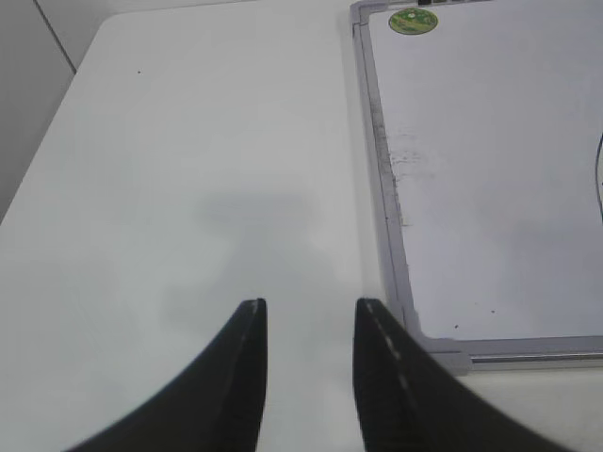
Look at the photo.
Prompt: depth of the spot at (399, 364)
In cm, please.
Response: 8.5 cm

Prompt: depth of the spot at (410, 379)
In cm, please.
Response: 8.0 cm

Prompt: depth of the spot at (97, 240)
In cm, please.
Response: 39.8 cm

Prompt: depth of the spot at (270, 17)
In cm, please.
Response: 59.1 cm

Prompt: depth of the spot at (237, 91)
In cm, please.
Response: 50.5 cm

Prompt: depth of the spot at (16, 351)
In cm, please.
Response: 34.1 cm

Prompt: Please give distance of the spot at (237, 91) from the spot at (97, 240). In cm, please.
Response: 21.6 cm

